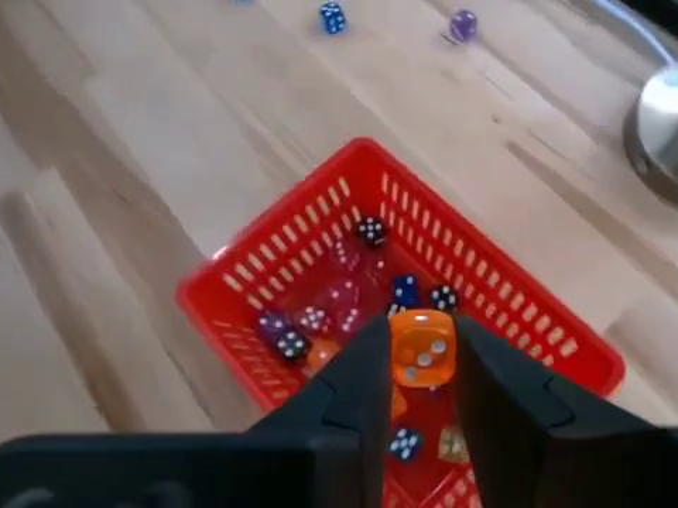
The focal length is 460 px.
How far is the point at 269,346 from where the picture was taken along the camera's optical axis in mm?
231

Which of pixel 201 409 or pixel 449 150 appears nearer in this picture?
pixel 201 409

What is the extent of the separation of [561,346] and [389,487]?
0.10m

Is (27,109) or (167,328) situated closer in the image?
(167,328)

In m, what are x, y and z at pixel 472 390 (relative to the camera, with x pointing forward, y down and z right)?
(0.082, 0.025, 0.025)

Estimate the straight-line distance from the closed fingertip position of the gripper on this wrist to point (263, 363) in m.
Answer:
0.12

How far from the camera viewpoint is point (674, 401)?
0.669ft

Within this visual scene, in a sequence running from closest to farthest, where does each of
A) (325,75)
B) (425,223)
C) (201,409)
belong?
(425,223) → (201,409) → (325,75)

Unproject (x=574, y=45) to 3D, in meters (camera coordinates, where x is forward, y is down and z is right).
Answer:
(0.284, -0.137, 0.154)

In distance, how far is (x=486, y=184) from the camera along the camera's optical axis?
0.26 metres

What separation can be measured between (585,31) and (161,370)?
1.094ft

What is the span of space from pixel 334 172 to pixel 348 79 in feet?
0.38

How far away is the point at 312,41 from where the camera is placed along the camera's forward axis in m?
0.32

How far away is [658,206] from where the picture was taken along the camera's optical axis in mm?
238

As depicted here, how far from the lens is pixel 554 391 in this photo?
65 millimetres

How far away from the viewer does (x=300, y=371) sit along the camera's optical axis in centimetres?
23.1

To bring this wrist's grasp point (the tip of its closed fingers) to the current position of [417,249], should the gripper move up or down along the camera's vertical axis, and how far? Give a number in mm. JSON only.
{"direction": "up", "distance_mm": 21}

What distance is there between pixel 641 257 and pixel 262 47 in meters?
0.28

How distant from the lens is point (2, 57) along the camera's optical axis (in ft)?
1.17

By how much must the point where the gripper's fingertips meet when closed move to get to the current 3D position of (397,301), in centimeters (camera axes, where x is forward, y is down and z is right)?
(12.2, 0.6, 0.9)

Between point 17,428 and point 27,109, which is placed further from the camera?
point 27,109

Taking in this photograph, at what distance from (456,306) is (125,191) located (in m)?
0.21

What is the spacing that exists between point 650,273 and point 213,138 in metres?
0.27

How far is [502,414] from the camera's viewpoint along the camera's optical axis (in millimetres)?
69

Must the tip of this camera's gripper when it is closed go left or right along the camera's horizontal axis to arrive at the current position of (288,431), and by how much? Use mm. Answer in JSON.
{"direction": "left", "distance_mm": 27}

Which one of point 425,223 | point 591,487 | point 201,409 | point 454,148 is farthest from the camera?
point 454,148

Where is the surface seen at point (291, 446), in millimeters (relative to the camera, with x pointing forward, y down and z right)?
(35, 15, -4)
